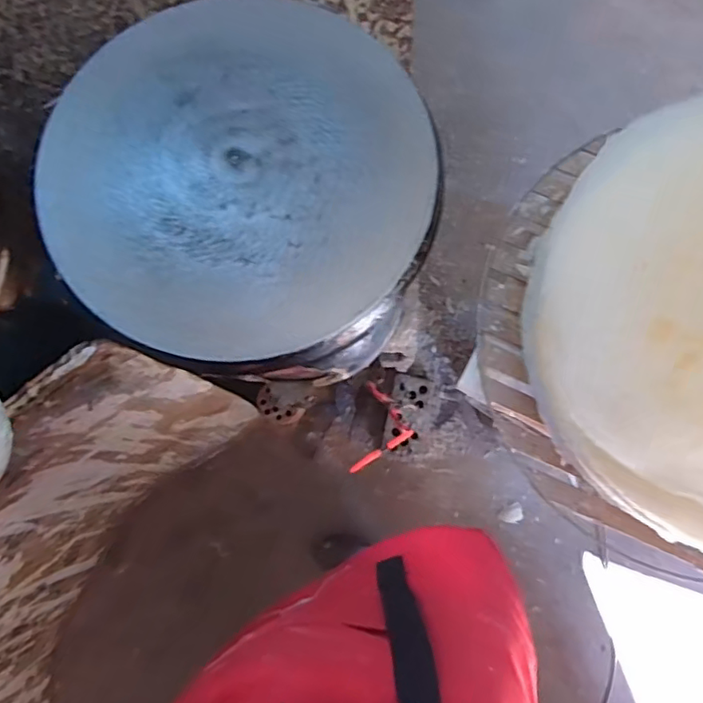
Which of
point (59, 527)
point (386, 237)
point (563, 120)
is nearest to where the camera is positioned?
point (386, 237)

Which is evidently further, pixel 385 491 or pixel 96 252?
pixel 385 491

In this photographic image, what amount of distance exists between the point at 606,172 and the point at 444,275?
0.977 metres

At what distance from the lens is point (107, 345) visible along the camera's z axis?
0.693 meters

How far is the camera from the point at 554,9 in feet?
5.094

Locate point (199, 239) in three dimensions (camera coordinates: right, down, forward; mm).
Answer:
(-142, -107, 564)

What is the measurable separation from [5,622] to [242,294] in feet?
2.854

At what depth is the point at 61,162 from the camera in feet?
1.914

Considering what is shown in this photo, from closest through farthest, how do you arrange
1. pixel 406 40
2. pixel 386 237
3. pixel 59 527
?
pixel 386 237 → pixel 406 40 → pixel 59 527

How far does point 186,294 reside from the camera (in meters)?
0.561

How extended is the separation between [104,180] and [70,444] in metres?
0.418

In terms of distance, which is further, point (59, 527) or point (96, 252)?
point (59, 527)

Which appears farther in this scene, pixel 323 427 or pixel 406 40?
pixel 323 427

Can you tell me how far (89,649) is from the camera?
1.368m

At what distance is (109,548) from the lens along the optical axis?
1.379m

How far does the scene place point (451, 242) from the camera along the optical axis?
1459 millimetres

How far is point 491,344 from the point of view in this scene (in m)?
0.584

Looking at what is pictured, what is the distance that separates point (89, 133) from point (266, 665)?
0.500 metres

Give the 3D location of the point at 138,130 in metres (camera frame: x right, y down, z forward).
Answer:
(-0.208, -0.218, 0.583)

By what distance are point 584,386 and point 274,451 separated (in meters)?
1.032

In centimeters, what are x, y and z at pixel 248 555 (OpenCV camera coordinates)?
(-23.4, 47.1, 140.9)

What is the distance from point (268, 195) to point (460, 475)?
0.973 meters

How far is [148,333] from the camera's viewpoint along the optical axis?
569 millimetres
